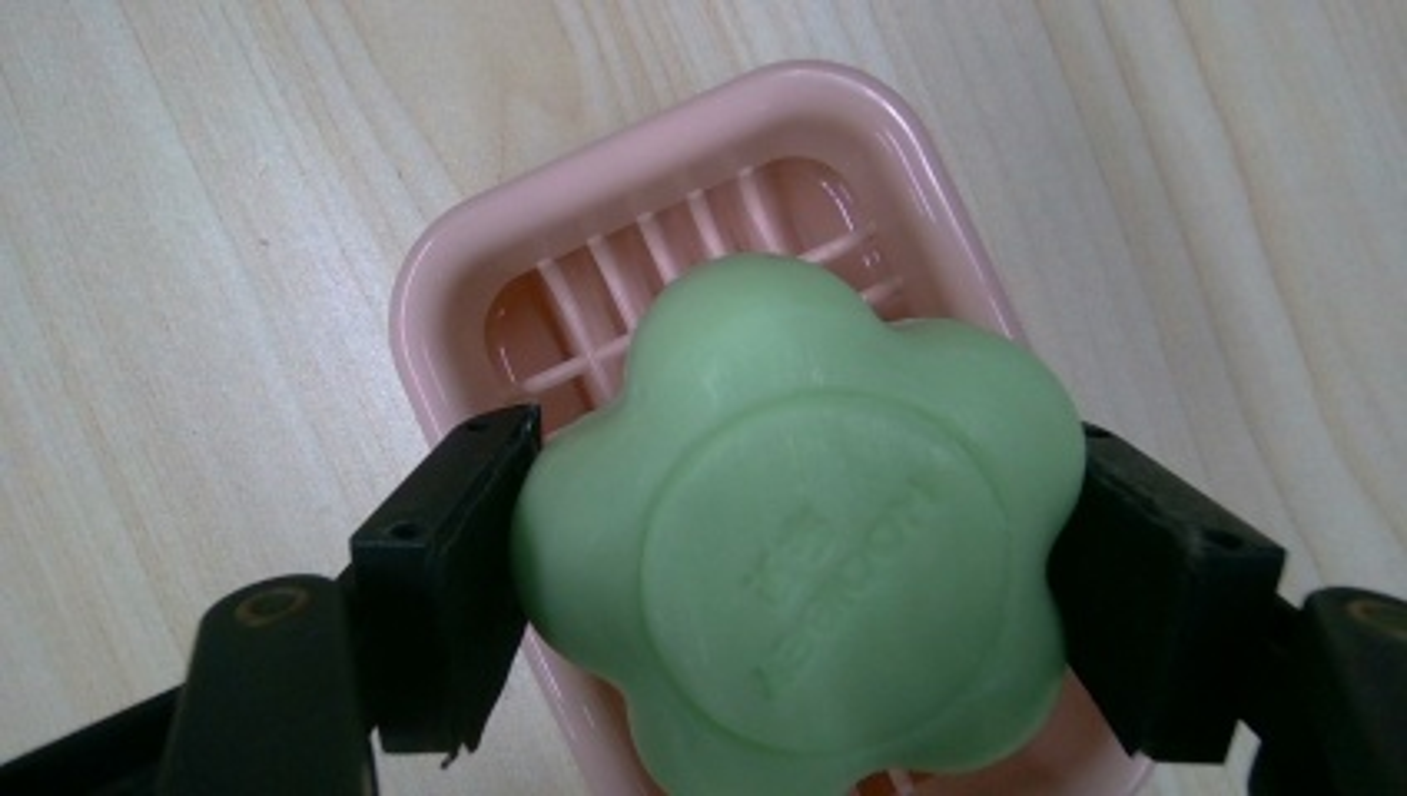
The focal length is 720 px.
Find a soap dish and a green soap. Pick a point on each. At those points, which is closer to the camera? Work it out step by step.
Soap dish: at (788, 167), depth ≈ 11.3 cm
Green soap: at (788, 522), depth ≈ 6.7 cm
Depths: 6.7 < 11.3
Closer to the camera: green soap
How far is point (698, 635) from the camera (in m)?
0.068
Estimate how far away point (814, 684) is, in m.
0.069
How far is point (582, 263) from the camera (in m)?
0.117
